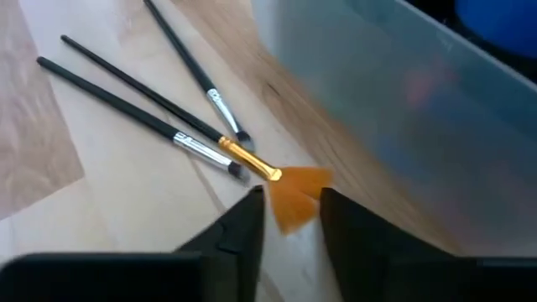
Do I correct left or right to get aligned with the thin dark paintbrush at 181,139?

left

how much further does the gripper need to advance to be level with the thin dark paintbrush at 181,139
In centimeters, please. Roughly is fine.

2 cm

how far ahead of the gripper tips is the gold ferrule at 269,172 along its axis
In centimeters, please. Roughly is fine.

1 cm

